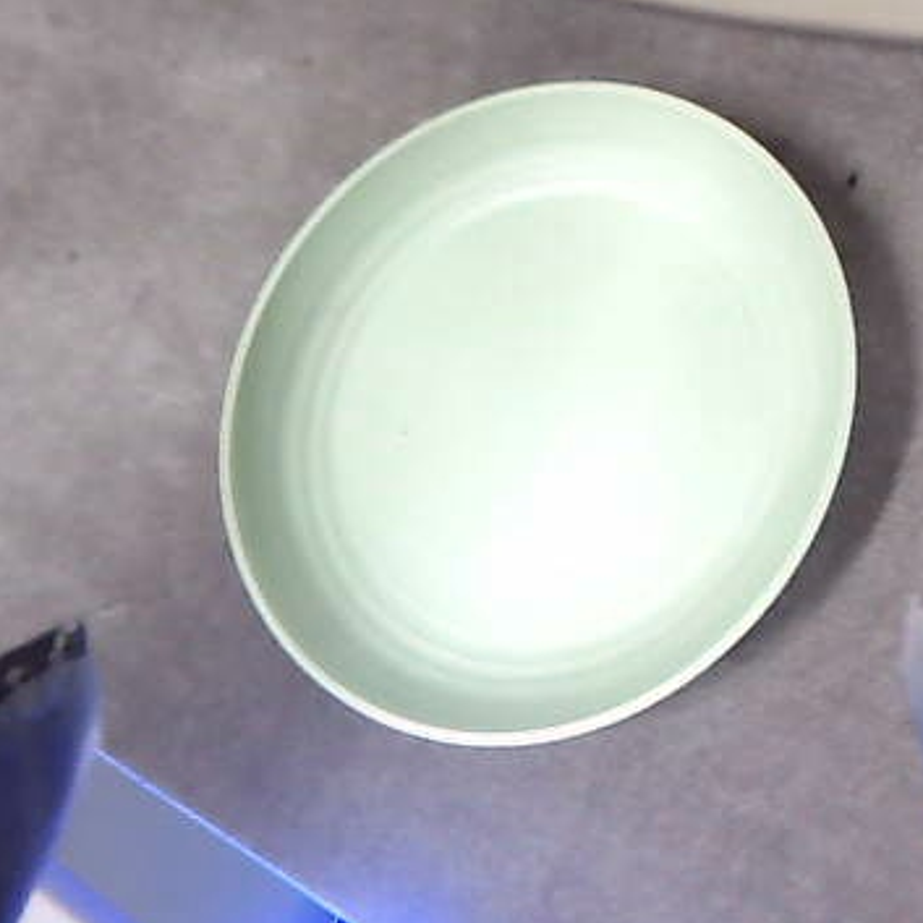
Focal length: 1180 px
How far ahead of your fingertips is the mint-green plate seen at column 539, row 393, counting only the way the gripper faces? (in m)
0.219 m more.

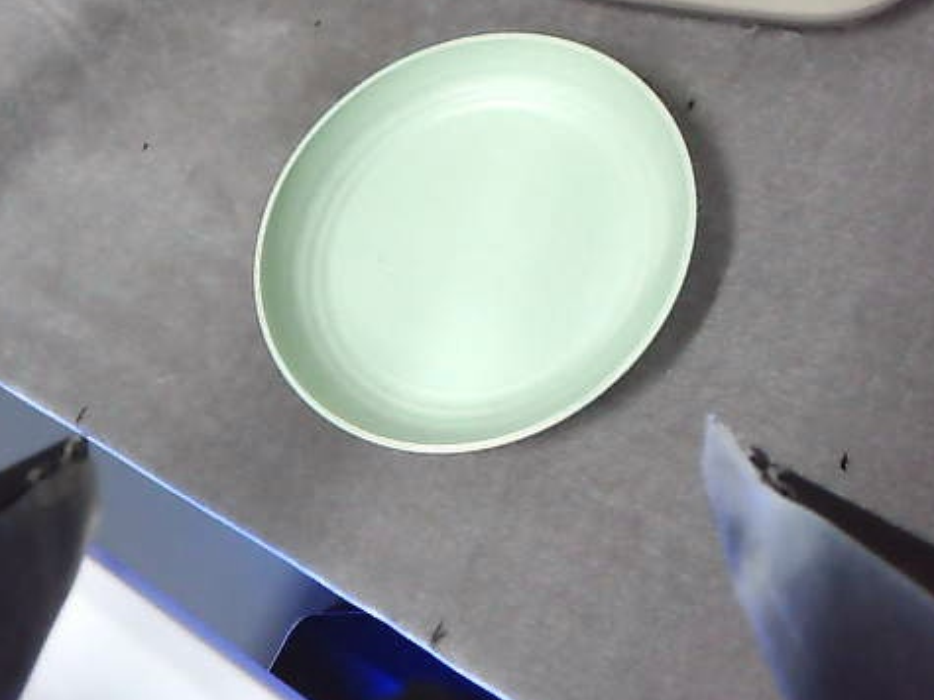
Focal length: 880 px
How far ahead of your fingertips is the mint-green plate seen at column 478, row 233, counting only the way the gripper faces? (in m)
0.262 m more.

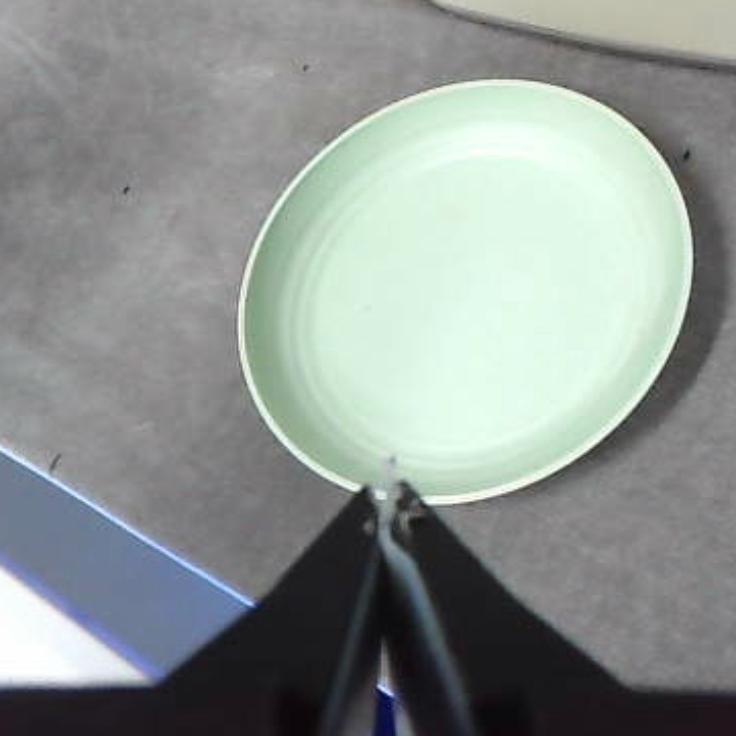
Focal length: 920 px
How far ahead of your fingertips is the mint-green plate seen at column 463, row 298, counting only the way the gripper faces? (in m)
0.263 m more.

